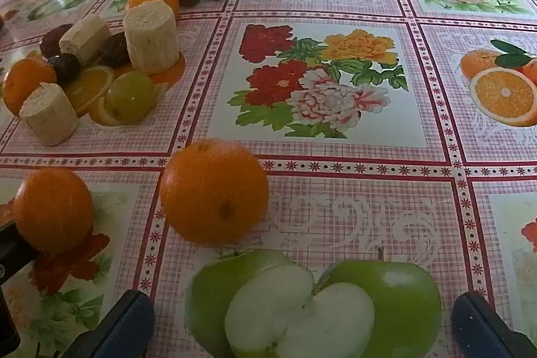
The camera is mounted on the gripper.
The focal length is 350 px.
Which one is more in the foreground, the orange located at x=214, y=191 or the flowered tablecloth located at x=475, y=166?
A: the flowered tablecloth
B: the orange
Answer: B: the orange
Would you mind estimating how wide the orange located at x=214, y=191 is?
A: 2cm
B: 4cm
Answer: B: 4cm
